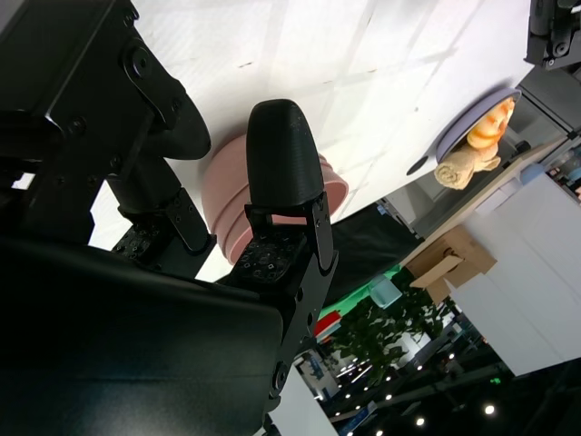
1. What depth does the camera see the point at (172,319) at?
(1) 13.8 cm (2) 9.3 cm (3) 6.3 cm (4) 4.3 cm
(3)
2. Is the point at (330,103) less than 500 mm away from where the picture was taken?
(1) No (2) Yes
(2)
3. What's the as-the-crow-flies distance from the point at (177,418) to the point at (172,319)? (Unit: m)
0.020 m
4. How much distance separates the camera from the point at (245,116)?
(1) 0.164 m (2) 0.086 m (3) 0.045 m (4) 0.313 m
(4)
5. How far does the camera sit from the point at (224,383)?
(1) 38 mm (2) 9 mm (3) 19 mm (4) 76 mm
(4)
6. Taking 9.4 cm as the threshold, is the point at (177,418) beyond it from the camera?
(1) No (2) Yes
(1)
